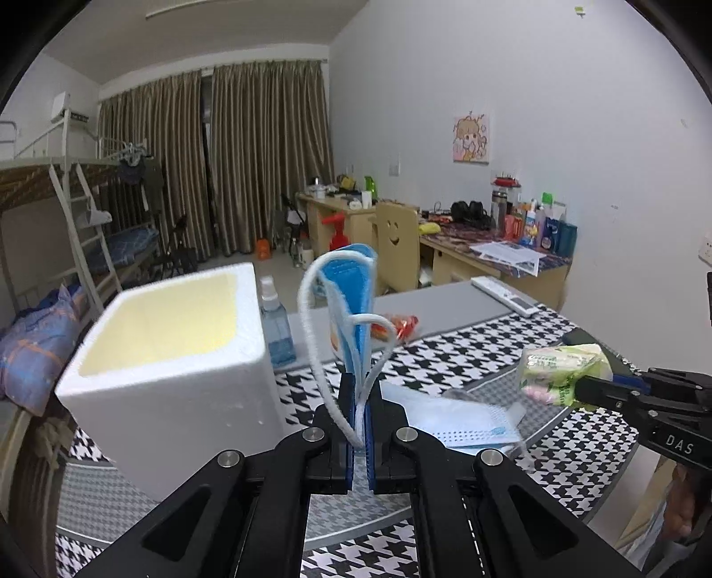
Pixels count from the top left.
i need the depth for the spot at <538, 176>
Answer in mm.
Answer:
about 974 mm
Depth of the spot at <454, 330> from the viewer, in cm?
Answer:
about 45.4 cm
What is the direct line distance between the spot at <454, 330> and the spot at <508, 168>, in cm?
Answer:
about 118.2 cm
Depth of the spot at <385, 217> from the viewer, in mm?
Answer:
about 1261 mm
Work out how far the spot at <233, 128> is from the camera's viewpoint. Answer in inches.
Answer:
about 105.0 in
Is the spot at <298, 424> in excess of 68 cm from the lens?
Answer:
no
